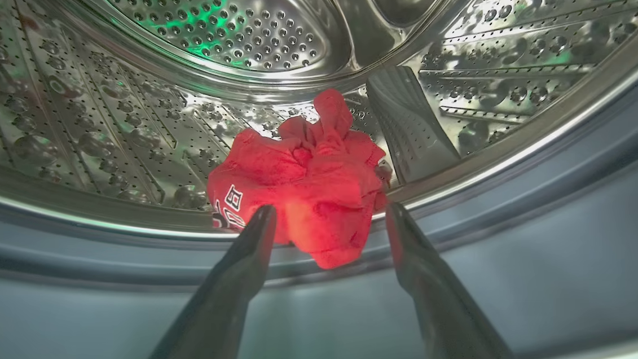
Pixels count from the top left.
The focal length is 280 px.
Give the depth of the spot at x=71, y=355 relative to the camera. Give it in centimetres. 12.6 centimetres
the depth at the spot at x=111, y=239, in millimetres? 170 millimetres
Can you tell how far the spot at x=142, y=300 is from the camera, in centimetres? 15.6 centimetres
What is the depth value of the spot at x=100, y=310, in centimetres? 14.4 centimetres
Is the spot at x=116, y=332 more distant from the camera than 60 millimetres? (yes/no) yes
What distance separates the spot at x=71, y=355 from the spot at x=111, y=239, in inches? 2.5 inches
